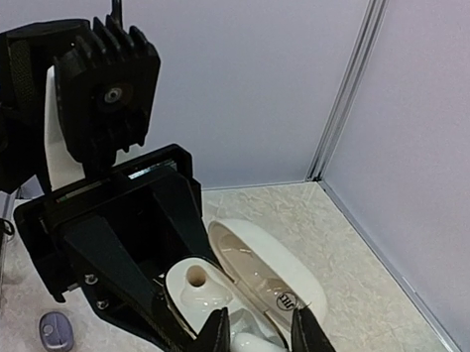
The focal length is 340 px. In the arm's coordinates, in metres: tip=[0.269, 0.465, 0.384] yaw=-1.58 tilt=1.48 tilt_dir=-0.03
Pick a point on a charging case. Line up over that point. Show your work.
Charging case: at (262, 282)
Spot straight below the gripper: (256, 332)
Offset right in the image ≈ 0.001 m
Offset up in the image ≈ 0.015 m
Image right, in the arm's axes = (cos(yaw), sin(yaw)) = (cos(-1.58), sin(-1.58)) = (-0.009, -1.000)
Image up, in the arm's axes = (-sin(yaw), cos(yaw)) = (1.000, -0.009)
Move = offset right × image right + offset up × image up = 0.001 × (-0.009, -1.000) + 0.015 × (1.000, -0.009) = (0.015, -0.001) m
Target = tip + move = (0.269, 0.465) + (0.015, -0.001) = (0.284, 0.464) m
Distance to move = √(0.015² + (-0.001)²) = 0.015 m
Already lined up (within 0.02 m)? 0.015 < 0.02, so yes
